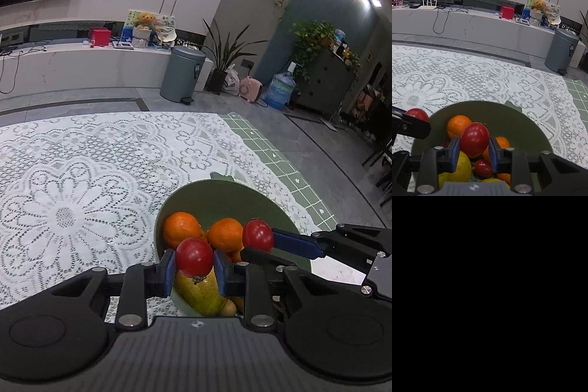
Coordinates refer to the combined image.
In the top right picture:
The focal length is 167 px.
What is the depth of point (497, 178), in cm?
24.6
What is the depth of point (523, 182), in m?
0.062
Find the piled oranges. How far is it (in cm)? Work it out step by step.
Pixel: (458, 124)
Endpoints: (447, 135), (465, 116)
Size in pixels = √((465 − 447)² + (135 − 116)²) = 26 px
True size ≈ 4.1 cm
Depth = focal length × true size ÷ size in pixels = 167 × 4.1 ÷ 26 = 26.3 cm
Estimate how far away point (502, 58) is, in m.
1.517
